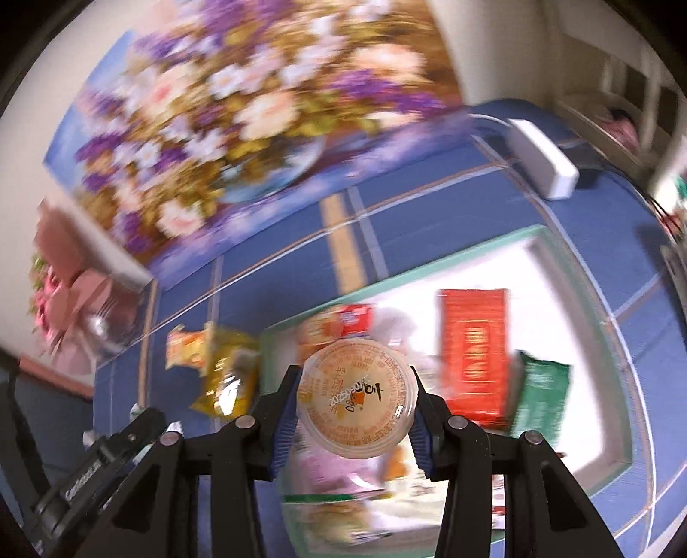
(1) camera to the tray at (571, 300) distance pls
(Unit: cm)
Solution: Around 17.1 cm.
(2) quick q: the point at (468, 173) under 10 cm from the cam?
Solution: No.
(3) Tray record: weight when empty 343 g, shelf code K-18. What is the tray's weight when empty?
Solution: 343 g
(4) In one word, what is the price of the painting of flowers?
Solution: Unknown
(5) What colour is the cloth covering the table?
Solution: Blue with pale and tan stripes
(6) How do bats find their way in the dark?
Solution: Many bats make high-pitched calls and listen for the echoes.
(7) Of the white box at (543, 161) and the point at (539, 377), which lies nearer to the camera?
Solution: The point at (539, 377).
(8) Please compute the straight-line distance between the tray at (571, 300) and the round jelly cup at (357, 407). (Unit: cm)
Solution: Around 21.3 cm.
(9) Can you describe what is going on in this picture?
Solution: A black gripper is holding a round container with a printed lid above a tray of small wrapped packets. The tray sits on a striped tablecloth, with a few more packets beside it. A painting of flowers in a vase leans at the back.
